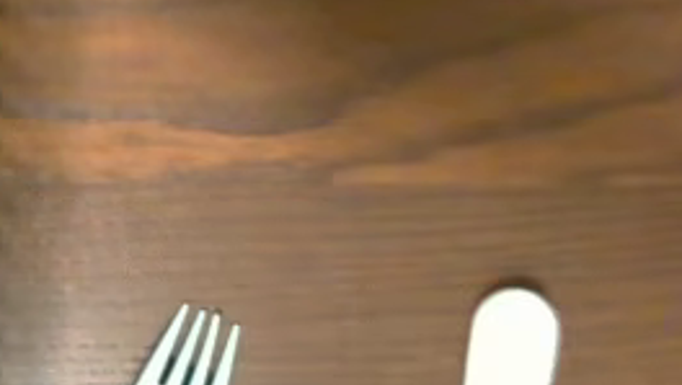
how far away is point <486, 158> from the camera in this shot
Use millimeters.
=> About 248 millimeters from the camera.
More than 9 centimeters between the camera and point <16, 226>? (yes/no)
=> yes
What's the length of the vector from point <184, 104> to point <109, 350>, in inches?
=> It's about 2.8 inches.
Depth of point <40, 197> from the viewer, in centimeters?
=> About 22.3 centimeters.
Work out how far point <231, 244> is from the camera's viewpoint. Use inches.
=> I'd say 9.2 inches.
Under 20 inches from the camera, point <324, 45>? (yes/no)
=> yes
